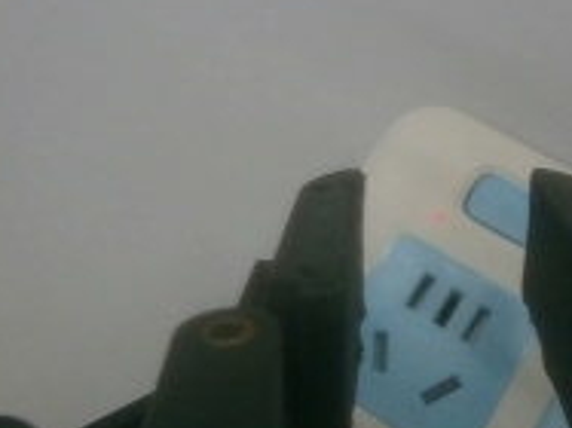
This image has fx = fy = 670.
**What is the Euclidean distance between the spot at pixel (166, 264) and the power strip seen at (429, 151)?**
73 mm

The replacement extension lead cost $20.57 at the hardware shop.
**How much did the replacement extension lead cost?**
$20.57

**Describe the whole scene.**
Two dark gripper fingers are over a white power strip with light blue socket panels, which lies on a plain pale grey surface. The strip also has a blue switch-like part and a small reddish light near its end. The picture is a bit blurry, and much of the surface is empty.

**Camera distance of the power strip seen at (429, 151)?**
143 mm

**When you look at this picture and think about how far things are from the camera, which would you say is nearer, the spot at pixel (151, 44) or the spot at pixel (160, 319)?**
The spot at pixel (160, 319)

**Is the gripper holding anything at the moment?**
The gripper's fingers are apart and don't appear to be gripping anything.

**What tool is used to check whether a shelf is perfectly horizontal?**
A spirit level

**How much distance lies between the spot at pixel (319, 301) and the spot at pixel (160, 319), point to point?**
104 mm

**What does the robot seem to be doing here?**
Reaching toward a power strip

